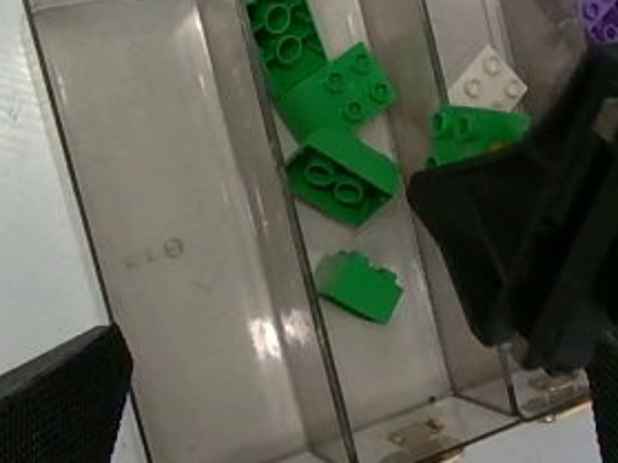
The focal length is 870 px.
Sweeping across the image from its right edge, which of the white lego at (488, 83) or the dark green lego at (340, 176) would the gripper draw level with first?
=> the white lego
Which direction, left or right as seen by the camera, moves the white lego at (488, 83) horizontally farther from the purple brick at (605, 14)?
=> left
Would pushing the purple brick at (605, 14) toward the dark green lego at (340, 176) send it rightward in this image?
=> no
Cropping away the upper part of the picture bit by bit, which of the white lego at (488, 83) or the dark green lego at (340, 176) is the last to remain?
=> the dark green lego
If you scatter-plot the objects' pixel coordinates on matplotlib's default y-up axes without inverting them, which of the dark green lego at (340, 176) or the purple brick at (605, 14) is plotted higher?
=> the dark green lego
